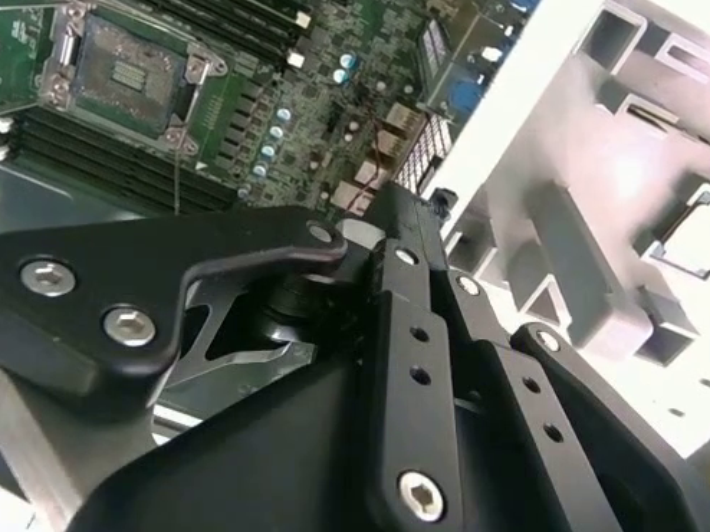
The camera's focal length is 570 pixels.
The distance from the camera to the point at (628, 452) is 99 mm.
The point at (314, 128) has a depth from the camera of 348 mm.
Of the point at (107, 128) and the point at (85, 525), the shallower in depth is the point at (85, 525).
